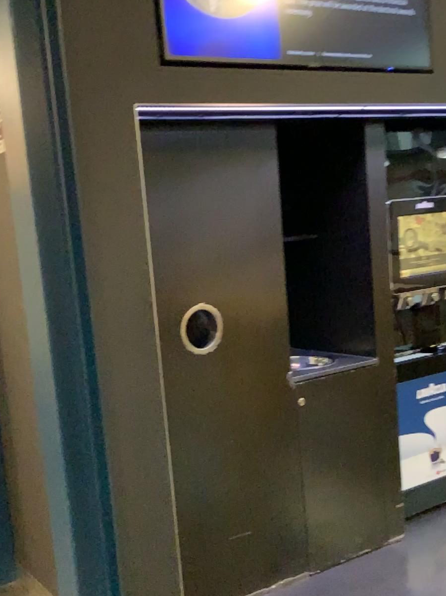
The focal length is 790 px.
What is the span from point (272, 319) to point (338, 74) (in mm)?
945

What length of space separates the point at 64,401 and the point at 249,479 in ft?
3.31

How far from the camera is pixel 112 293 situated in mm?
2447

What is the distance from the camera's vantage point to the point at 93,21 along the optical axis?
239 centimetres

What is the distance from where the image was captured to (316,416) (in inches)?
129

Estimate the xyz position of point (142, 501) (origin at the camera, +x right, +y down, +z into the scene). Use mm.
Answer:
(-264, 665, 2538)

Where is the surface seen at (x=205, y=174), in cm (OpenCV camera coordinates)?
(-7, -45, 292)

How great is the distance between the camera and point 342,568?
10.8ft

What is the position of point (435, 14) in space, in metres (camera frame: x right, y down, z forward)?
(0.85, -1.13, 3.29)

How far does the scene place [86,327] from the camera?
239 centimetres

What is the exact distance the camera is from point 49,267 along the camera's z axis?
232cm

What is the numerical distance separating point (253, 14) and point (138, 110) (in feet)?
1.89

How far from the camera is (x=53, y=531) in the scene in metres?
2.48

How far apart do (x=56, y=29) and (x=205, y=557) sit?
1.93 metres

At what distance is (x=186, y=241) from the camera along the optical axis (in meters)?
2.88

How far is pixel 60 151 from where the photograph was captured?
233 centimetres
